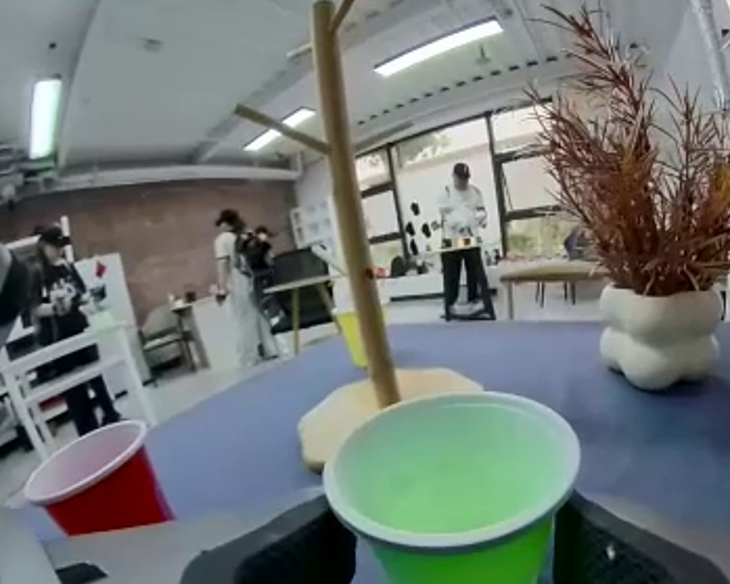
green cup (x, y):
452,509
